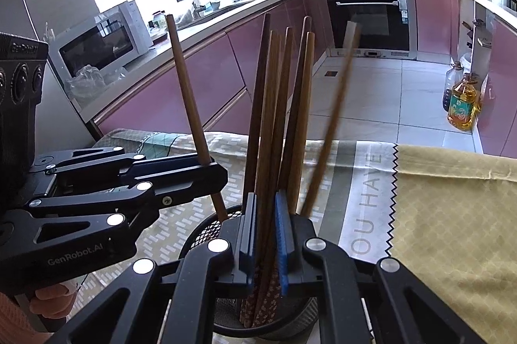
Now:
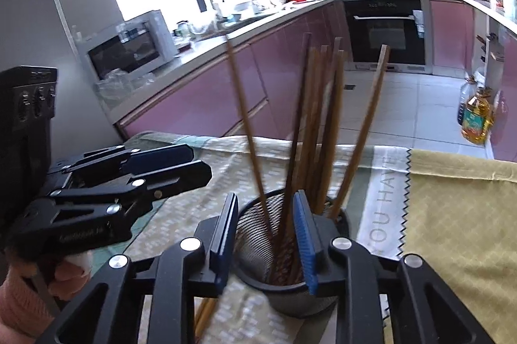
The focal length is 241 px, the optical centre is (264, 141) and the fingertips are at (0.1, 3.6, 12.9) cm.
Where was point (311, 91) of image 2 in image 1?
[273, 77]
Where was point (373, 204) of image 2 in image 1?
[356, 209]
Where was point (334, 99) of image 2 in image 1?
[302, 85]
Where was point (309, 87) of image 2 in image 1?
[270, 73]
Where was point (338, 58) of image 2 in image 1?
[306, 42]
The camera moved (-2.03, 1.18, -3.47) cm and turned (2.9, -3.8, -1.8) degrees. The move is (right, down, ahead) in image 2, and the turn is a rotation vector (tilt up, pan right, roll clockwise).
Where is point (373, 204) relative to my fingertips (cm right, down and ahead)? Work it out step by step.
Same point in image 1: (356, 209)
Lens distortion: large, but it has little effect on this depth
Corrected for the turn = (356, 209) rotated by (-2.9, 3.8, 1.8) degrees = (374, 228)
Parallax in y = 228 - 204 = 24 px
Pixels from centre = 228 - 141 = 87 px
Depth = (focal length * move down - pixels from centre * move ahead) / parallax = (241 * 1.18 - 87 * (-3.47)) / 24 = (284.38 - (-301.89)) / 24 = 586.27 / 24 = 24.4 cm
Right of the camera ≈ 12.3 cm
Down from the camera ≈ 7.1 cm
Offset = (right, down, depth) - fingertips = (12.3, 7.1, 24.4) - (0.1, 3.6, 12.9) = (12.2, 3.5, 11.5) cm
Is that point where the fingertips would close? no
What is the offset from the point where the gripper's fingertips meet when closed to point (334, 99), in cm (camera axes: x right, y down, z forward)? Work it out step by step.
Same point in image 1: (302, 85)
Lens distortion: too large to triangulate
Depth by eye ≈ 15.9 cm
Right of the camera ≈ 4.8 cm
Down from the camera ≈ -2.9 cm
Offset = (right, down, depth) - fingertips = (4.8, -2.9, 15.9) - (0.1, 3.6, 12.9) = (4.7, -6.5, 3.0) cm
Is that point where the fingertips would close? no
